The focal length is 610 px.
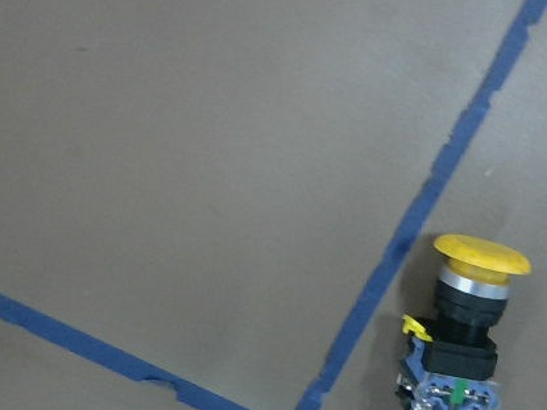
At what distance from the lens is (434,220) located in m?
0.264

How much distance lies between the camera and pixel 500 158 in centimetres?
26.2

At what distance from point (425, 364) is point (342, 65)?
4.98 inches

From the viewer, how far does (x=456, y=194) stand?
263 mm

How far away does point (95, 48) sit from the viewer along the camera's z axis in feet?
0.796

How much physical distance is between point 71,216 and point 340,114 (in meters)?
0.117

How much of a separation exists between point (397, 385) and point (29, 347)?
159 mm

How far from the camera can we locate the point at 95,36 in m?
0.242

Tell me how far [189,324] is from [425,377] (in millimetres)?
100

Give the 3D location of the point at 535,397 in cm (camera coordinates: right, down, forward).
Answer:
(12.2, 9.0, 28.0)

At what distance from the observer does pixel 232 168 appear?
0.253 metres

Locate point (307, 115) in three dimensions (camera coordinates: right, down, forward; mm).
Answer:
(14, -37, 253)

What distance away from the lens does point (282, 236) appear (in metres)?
0.259

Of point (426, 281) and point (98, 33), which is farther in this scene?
point (426, 281)

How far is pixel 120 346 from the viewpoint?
260mm

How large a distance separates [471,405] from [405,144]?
11.2 cm

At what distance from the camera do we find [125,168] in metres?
0.250

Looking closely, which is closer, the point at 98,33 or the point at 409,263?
the point at 98,33

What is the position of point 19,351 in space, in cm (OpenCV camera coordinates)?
(-10.5, 6.1, 25.7)
